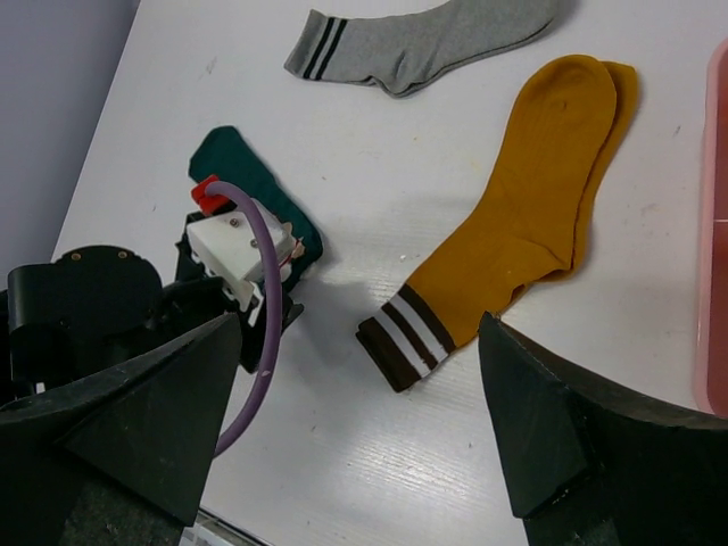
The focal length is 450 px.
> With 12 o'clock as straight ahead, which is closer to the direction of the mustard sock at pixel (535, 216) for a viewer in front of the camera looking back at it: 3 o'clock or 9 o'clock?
9 o'clock.
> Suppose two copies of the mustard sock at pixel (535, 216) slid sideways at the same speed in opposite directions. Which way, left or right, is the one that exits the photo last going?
Left.
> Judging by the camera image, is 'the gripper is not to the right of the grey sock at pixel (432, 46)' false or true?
True.
